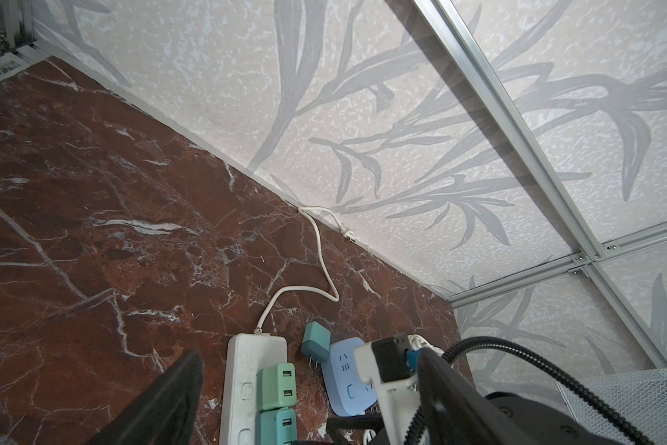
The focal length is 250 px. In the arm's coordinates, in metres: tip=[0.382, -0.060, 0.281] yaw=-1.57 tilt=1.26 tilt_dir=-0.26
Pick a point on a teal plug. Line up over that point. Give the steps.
Teal plug: at (317, 336)
Spot straight below the gripper: (139, 420)
Gap right in the image: about 0.215 m
Gap up in the image: about 0.111 m
Image right, in the arm's axes = (cos(yaw), sin(yaw)) = (cos(-1.57), sin(-1.57)) = (0.001, -1.000)
Image up, in the arm's axes = (-sin(yaw), cos(yaw)) = (1.000, 0.001)
Move = gap right * image right + gap up * image up = 0.215 * (0.001, -1.000) + 0.111 * (1.000, 0.001) = (0.111, -0.215) m
New position = tip + move = (0.382, -0.060) + (0.111, -0.215) = (0.493, -0.275) m
Distance to move = sqrt(0.111^2 + (-0.215)^2) = 0.242 m
Lined up to begin with (within 0.02 m)? 0.242 >= 0.02, so no
